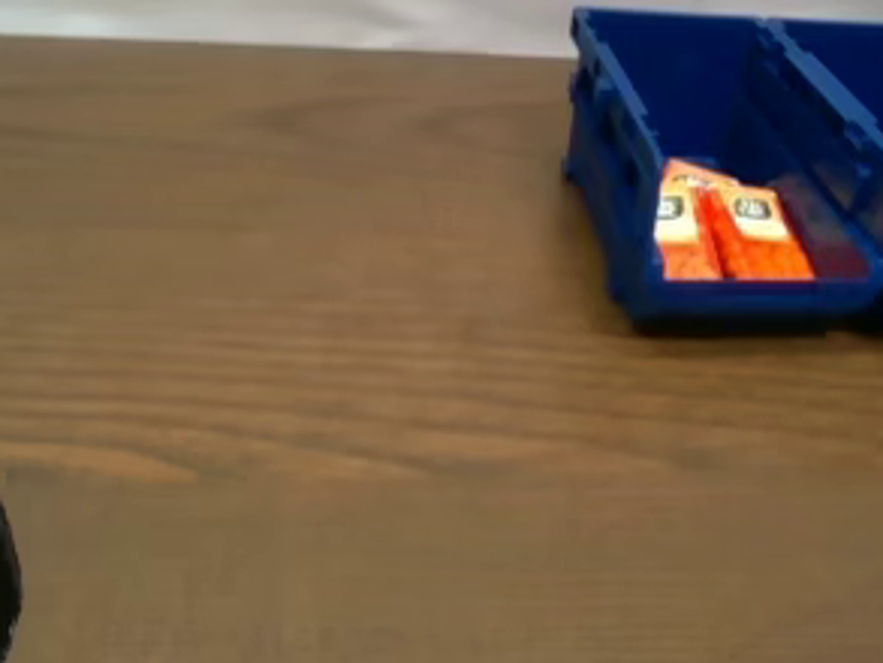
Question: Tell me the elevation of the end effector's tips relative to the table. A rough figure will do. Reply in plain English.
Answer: To bring its tips level with the table, the hand must descend 16 cm.

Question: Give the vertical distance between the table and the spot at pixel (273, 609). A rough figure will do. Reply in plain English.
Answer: The spot at pixel (273, 609) is 0 cm above the table.

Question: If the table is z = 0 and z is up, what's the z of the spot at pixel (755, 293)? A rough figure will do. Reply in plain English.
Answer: Relative to the table, the height of the spot at pixel (755, 293) is 3 cm.

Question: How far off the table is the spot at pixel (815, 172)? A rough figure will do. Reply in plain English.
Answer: The spot at pixel (815, 172) is 5 cm above the table.

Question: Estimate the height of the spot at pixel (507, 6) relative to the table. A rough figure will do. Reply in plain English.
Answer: Relative to the table, the height of the spot at pixel (507, 6) is 3 cm.

